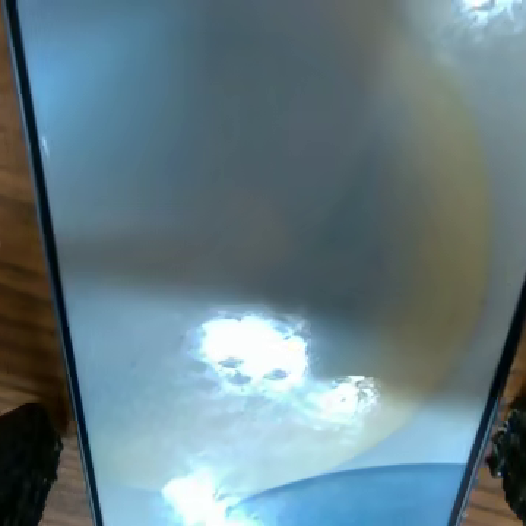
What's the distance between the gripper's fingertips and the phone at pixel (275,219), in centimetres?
4.5 cm.
